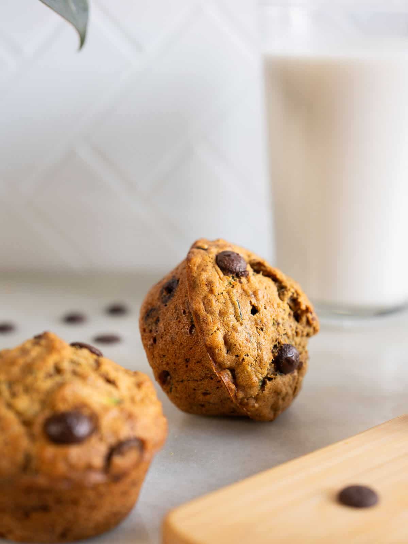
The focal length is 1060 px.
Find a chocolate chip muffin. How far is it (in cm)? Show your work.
Position in the image: (227, 332)
Edge pixels: (178, 265), (283, 409)
Apparent size = sqrt((283 - 178)^2 + (409 - 265)^2) = 178 px
Real size: about 6.6 cm
Depth = focal length * real size / apparent size = 1060 * 6.6 / 178 = 39.3 cm
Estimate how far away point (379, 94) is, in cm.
47.5
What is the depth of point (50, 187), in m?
0.573
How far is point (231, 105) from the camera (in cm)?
55.9
